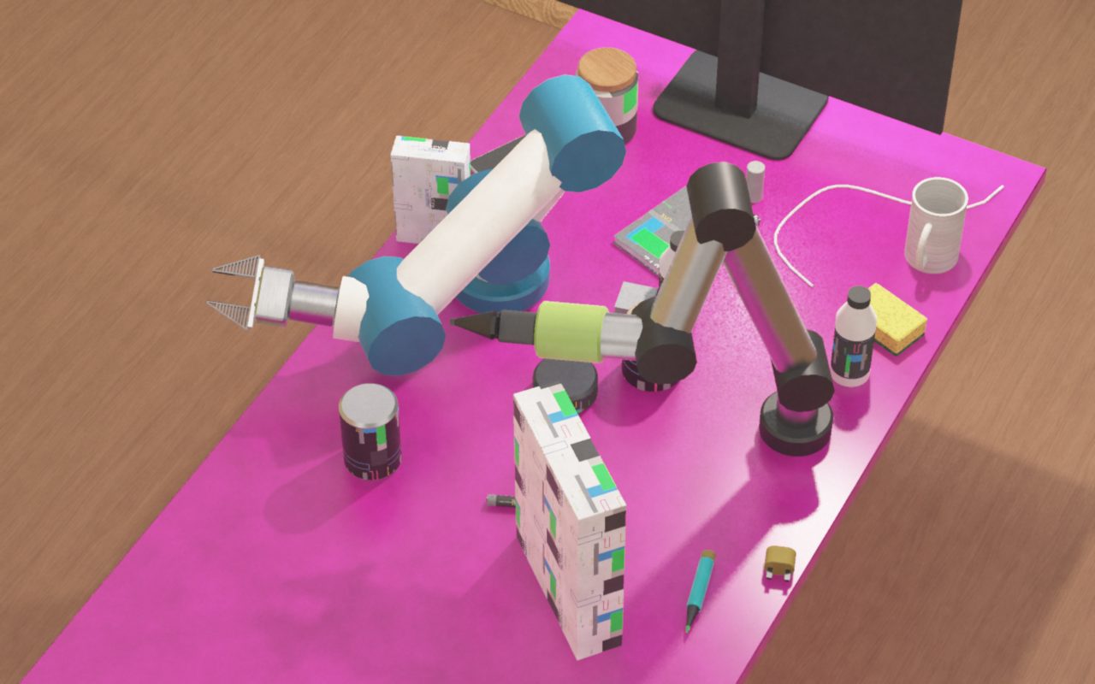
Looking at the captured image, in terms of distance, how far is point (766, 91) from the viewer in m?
3.696

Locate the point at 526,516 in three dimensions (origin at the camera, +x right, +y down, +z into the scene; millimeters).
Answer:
(-25, 212, 3073)

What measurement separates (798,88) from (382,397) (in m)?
0.895

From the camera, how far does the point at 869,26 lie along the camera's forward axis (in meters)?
3.460

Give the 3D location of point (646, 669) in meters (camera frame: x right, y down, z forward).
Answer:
(0.118, 0.389, 3.024)

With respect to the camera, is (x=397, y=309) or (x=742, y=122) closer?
(x=397, y=309)

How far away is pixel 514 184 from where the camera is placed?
325.6cm

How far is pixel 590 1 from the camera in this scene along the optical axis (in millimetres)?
3694

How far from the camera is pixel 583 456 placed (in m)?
2.894

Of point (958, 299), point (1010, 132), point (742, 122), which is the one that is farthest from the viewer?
point (1010, 132)

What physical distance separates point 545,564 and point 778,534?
1.022 feet

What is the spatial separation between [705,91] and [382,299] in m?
0.721

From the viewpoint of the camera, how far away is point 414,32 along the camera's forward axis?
4867 millimetres

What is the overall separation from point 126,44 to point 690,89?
1544 mm

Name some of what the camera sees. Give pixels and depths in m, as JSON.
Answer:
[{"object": "bottle", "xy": [854, 339], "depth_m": 3.256}, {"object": "plug", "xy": [779, 562], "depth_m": 3.098}]

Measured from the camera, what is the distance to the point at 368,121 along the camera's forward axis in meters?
4.699

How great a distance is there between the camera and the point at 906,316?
11.031 ft

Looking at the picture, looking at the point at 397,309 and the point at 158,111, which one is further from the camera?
the point at 158,111
